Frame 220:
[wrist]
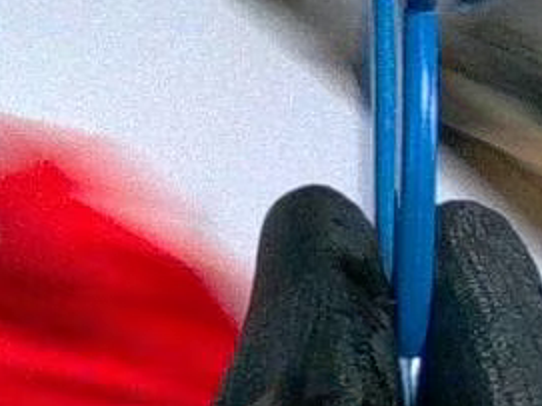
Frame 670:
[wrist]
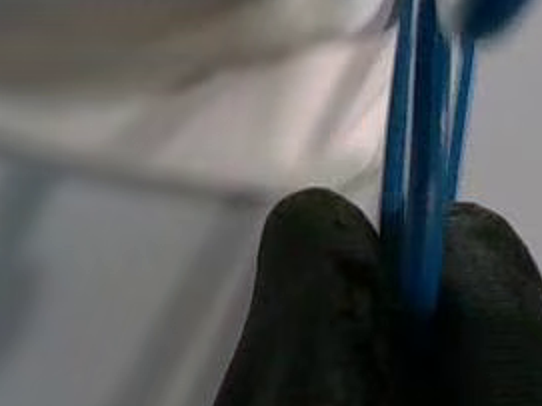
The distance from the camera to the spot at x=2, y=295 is 12 cm.
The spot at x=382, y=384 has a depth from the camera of 6 cm.
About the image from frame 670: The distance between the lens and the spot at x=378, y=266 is 8 cm.
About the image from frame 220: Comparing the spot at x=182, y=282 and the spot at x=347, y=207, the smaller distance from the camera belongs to the spot at x=347, y=207.
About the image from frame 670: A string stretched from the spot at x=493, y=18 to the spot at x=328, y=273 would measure 3 cm.
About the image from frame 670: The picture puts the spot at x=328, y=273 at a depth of 7 cm.
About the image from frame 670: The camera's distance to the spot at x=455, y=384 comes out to 7 cm.
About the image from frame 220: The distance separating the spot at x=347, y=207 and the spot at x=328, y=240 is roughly 1 cm.
